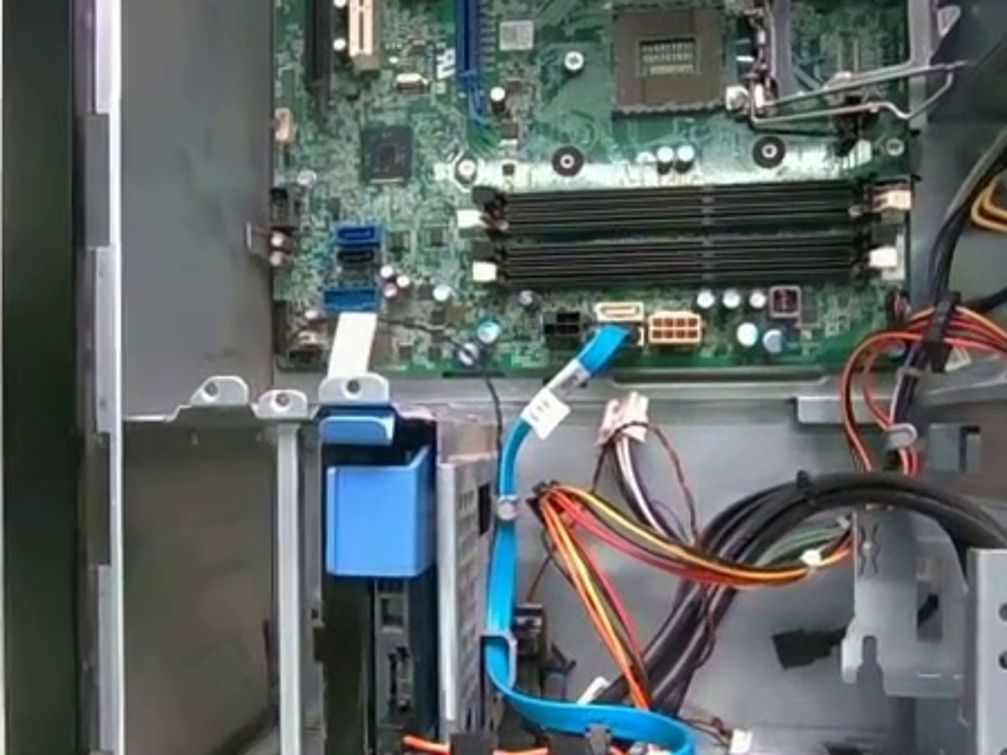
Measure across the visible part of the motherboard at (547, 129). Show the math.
Real size ~ 24.1 cm
Opposite edges: (274, 129), (911, 129)
Size in pixels = 911 - 274 = 637 px
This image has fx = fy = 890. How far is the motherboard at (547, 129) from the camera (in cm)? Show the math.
Distance = focal length * real size / size in pixels = 890 * 24.1 / 637 = 33.7 cm
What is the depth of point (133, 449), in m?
0.258
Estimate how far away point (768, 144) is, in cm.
32.8
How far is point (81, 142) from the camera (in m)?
0.208
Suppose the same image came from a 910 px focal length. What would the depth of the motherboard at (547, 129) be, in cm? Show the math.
Distance = focal length * real size / size in pixels = 910 * 24.1 / 637 = 34.4 cm
